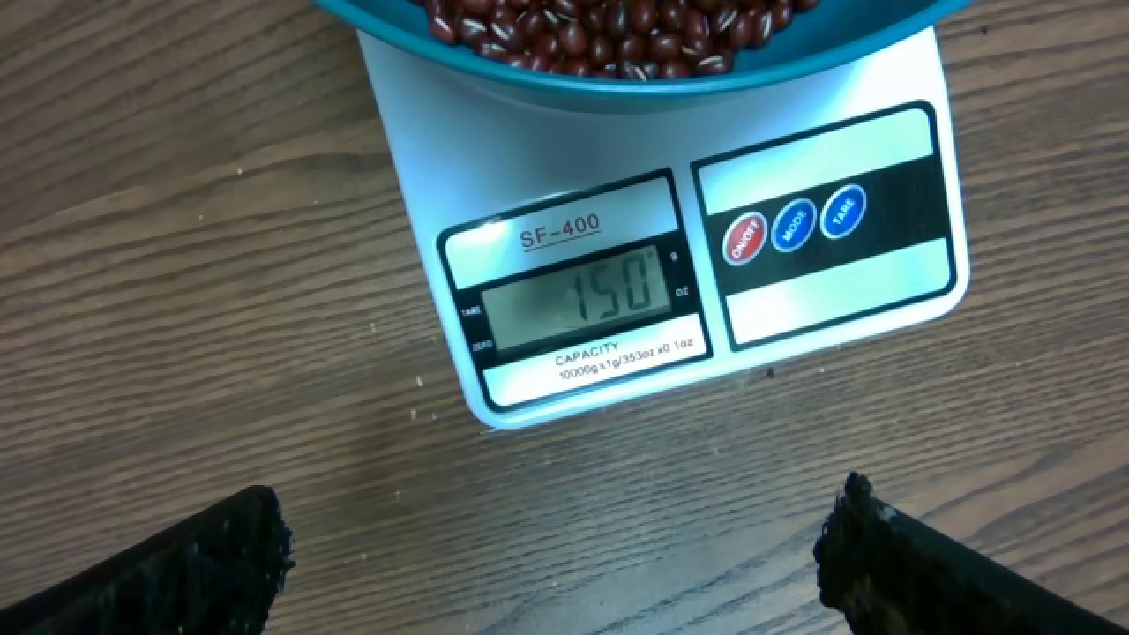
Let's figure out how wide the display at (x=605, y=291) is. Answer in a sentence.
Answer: To grasp the display at (x=605, y=291), the gripper must open about 0.017 meters.
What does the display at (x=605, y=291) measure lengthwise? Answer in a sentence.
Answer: The longest visible dimension of the display at (x=605, y=291) is 0.052 meters.
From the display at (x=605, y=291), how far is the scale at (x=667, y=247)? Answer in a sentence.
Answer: The direct distance between the display at (x=605, y=291) and the scale at (x=667, y=247) works out to 0.021 meters.
